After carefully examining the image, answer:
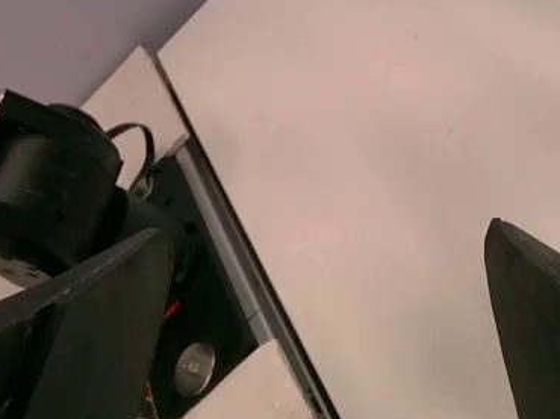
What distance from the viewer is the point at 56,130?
0.30 meters

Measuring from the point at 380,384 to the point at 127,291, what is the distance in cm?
15.5

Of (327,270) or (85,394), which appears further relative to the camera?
(327,270)

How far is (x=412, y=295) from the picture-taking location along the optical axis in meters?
0.26

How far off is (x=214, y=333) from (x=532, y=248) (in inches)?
9.31

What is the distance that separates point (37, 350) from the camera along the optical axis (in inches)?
3.73

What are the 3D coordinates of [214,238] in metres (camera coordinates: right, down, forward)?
(-0.039, 0.017, 0.374)

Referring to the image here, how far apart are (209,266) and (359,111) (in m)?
0.12

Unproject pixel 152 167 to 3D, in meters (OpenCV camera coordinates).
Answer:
(-0.093, -0.032, 0.458)

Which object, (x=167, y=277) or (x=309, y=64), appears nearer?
(x=167, y=277)

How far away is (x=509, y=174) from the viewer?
0.26m

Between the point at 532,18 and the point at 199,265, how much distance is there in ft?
0.76

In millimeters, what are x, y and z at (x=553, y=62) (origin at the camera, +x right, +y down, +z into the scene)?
(128, -69, 269)

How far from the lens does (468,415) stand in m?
0.22

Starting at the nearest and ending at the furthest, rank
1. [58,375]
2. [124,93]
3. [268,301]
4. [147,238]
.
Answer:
[58,375] → [147,238] → [268,301] → [124,93]

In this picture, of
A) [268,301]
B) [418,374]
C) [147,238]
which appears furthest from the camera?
[268,301]

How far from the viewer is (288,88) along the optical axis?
400mm

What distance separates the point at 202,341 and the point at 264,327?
4.0 centimetres

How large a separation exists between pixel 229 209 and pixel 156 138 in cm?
12.7

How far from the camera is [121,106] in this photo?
547 mm

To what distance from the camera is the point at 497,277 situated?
0.463ft

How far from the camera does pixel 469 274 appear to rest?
25.0 centimetres
